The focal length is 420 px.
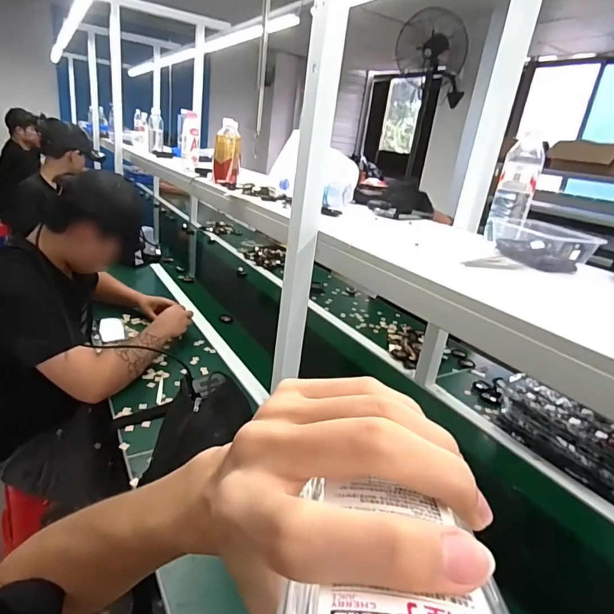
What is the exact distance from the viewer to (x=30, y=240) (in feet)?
2.994

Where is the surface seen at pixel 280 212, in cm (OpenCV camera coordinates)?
(-6.2, -22.0, 95.6)

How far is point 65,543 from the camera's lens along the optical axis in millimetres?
280

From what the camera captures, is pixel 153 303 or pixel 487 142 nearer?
pixel 487 142

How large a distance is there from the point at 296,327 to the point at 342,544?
0.721 metres

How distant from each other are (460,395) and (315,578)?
1117 mm

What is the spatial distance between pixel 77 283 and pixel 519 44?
115.0 cm

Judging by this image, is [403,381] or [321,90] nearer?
[321,90]

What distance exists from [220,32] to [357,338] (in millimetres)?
2059

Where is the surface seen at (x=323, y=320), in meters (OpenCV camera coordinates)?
(0.050, 0.040, 1.369)

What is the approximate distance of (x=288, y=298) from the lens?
79.8cm

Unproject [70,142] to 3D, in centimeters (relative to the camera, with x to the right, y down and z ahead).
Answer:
(-103.4, -72.0, 175.4)

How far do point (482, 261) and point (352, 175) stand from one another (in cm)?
56.2

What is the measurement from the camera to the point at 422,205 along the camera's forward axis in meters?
1.582

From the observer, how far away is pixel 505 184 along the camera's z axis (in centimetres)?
80.4

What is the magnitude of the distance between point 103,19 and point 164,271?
5.102 feet

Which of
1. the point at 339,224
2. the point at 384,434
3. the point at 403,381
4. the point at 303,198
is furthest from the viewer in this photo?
the point at 403,381

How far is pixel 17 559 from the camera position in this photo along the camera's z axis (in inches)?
11.98

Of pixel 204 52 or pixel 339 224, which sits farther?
pixel 204 52

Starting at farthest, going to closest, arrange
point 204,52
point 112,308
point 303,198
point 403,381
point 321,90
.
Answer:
point 204,52
point 112,308
point 403,381
point 303,198
point 321,90

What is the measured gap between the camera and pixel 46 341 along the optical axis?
0.954 meters

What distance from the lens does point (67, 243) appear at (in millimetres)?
910

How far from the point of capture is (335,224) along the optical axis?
85.4 centimetres
